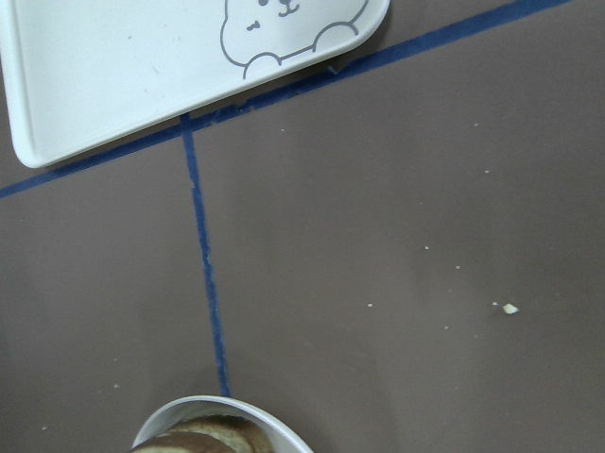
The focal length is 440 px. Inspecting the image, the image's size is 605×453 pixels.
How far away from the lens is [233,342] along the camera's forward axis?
1.093 feet

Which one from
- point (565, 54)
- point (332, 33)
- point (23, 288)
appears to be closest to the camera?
point (565, 54)

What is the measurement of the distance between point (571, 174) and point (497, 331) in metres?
0.095

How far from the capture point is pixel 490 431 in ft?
0.833

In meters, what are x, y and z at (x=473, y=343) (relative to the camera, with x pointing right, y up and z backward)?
(0.099, -0.070, -0.256)

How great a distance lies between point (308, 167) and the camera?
0.978ft

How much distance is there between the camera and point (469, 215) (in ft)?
0.832

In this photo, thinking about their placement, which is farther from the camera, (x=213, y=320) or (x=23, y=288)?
(x=23, y=288)

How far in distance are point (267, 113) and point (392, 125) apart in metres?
0.092

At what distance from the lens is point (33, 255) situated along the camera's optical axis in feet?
1.451

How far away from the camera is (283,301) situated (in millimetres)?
312

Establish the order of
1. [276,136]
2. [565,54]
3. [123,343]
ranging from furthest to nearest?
1. [123,343]
2. [276,136]
3. [565,54]

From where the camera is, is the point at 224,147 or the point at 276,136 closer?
the point at 276,136

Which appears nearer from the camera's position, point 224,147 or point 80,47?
point 224,147

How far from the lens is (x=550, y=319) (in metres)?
0.237

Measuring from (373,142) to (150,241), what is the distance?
0.206 meters

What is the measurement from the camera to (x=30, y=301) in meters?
0.448

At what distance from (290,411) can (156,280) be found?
153 millimetres

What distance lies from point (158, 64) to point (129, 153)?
3.07 inches

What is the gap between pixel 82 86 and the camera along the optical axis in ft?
1.293

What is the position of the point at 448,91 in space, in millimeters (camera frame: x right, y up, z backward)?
(85, 79, -255)

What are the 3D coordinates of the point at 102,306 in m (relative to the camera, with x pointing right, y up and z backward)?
(-0.184, -0.074, -0.399)

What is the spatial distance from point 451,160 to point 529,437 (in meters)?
0.163
